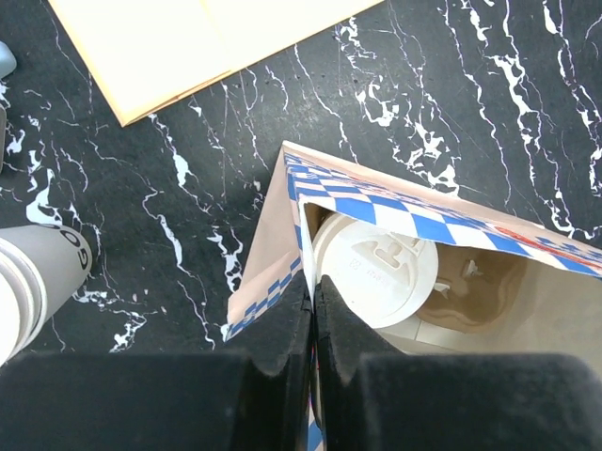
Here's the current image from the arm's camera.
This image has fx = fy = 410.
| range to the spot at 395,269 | 266 mm |
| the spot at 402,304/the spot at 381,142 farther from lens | The spot at 381,142 |
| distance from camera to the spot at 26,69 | 345 mm |
